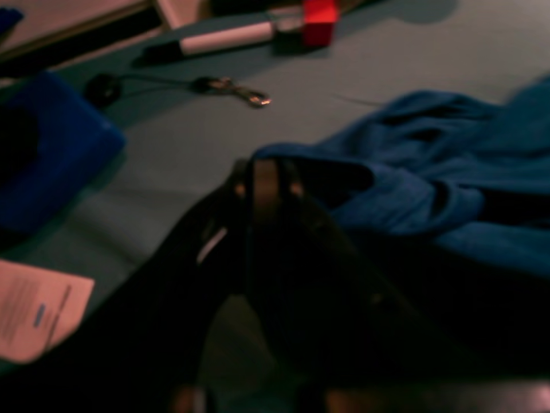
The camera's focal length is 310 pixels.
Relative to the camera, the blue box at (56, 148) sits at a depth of 0.254 metres.
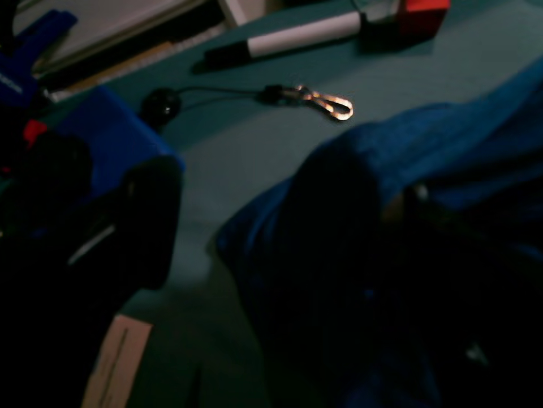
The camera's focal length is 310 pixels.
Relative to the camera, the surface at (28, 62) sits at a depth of 0.272 metres.
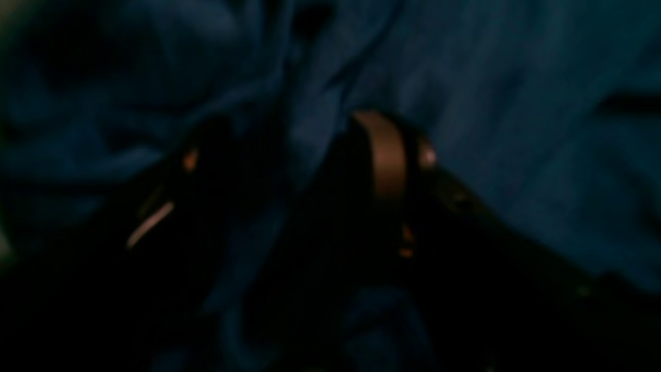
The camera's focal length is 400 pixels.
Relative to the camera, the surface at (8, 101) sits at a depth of 0.122 metres.
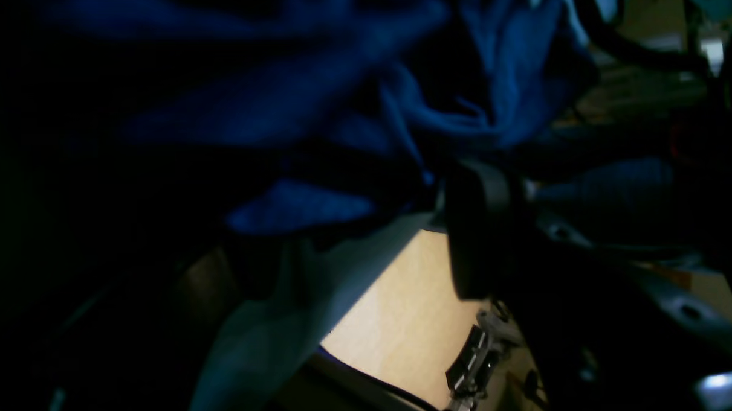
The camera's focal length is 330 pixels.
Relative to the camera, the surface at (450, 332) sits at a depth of 1.424 metres.
